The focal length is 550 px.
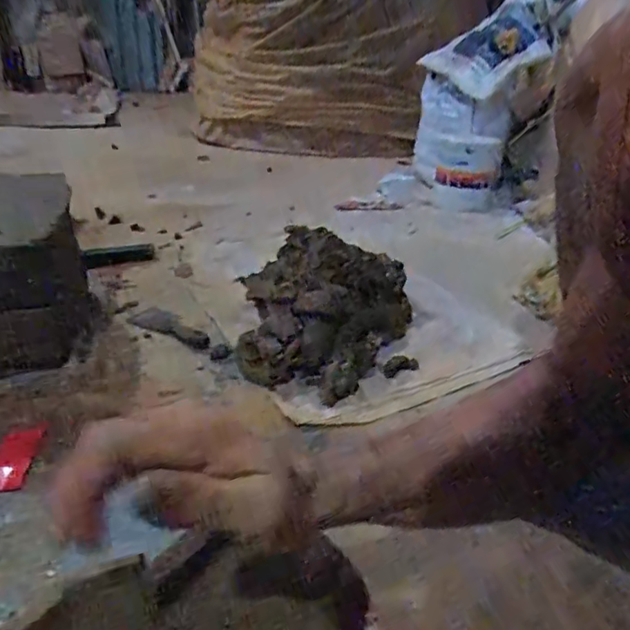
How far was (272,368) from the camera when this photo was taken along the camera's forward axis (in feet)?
2.696

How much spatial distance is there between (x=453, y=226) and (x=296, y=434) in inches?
39.13

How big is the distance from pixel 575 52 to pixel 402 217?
71.2 centimetres

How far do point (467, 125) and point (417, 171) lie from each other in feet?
0.584

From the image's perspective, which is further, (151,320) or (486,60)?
(486,60)

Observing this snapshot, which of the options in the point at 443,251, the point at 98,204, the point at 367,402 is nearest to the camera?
the point at 367,402

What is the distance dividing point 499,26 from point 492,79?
180mm

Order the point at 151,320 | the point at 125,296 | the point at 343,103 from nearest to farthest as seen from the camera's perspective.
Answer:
the point at 151,320, the point at 125,296, the point at 343,103

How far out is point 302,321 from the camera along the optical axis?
86.0 cm

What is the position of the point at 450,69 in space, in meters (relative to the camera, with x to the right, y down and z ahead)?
(0.378, -0.687, 1.543)

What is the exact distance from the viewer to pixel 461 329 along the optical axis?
3.139 feet

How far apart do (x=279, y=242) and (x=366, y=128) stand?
768 mm

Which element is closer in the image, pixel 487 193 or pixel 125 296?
pixel 125 296

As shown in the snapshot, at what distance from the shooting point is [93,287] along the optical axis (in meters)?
1.073

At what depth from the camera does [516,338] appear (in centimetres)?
93.0

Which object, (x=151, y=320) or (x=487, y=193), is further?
(x=487, y=193)

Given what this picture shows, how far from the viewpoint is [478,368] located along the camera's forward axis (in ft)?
2.846

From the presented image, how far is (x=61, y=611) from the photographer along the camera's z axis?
1.167 feet

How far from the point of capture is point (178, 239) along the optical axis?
4.256 ft

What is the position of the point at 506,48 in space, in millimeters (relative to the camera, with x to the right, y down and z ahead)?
(506, -708, 1462)

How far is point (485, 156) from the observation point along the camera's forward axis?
5.053ft

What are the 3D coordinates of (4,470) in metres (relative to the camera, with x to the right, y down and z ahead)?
(-0.369, 0.185, 0.656)

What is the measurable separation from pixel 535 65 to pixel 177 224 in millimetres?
1068
